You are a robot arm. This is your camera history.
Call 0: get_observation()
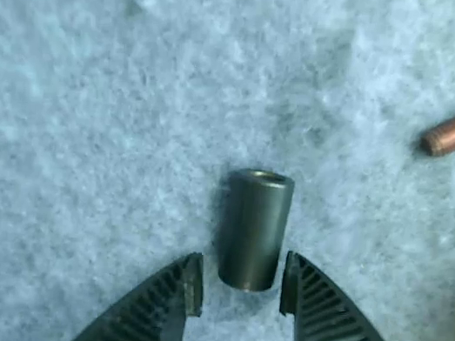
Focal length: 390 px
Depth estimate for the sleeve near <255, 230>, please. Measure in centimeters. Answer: 11.4
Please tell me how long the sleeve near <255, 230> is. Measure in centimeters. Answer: 3.6
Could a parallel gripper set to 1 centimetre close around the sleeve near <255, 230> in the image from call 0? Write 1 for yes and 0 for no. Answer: 0
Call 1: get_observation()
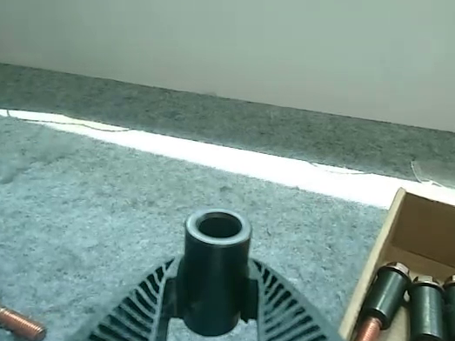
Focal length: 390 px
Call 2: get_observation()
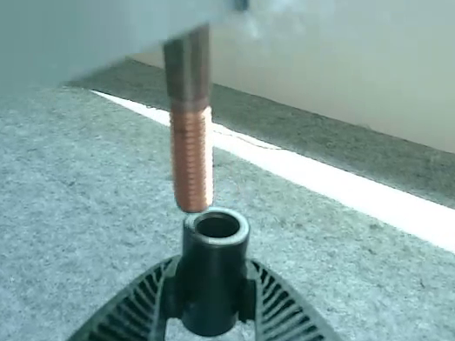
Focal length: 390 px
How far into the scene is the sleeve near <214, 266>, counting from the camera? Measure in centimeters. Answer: 10.8
